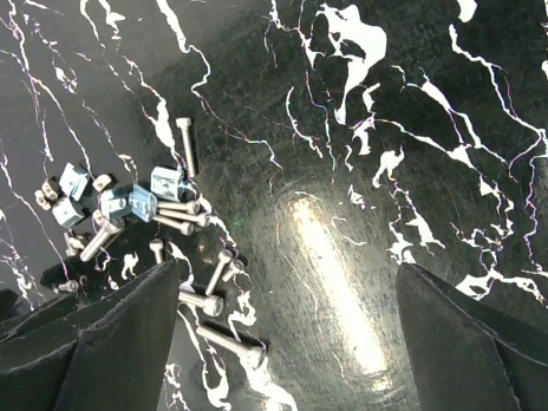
**Question:** From this vantage point, how far off is point (100, 324)?
[A] 9.5 cm
[B] 19.4 cm
**Answer:** A

**Question:** Depth-wise, which is further back, point (443, 193) or point (0, 5)?
[A] point (0, 5)
[B] point (443, 193)
**Answer:** A

**Question:** Find the distance between point (424, 37) and the camera.
[A] 21.4 cm
[B] 44.7 cm
**Answer:** A

**Question:** Where along the depth axis is point (337, 34), counting from the camera?
[A] 35.2 cm
[B] 22.9 cm
**Answer:** B

**Question:** Can you tell how far point (332, 161) is from the camera?
[A] 12.6 cm
[B] 24.6 cm
**Answer:** B

**Question:** How far does point (474, 272) lie from the point of view of this shot?
[A] 39.7 cm
[B] 13.3 cm
[C] 23.0 cm
**Answer:** C

**Question:** How far is point (474, 272) to point (332, 161)?
[A] 9.2 cm
[B] 17.3 cm
[C] 4.9 cm
**Answer:** A

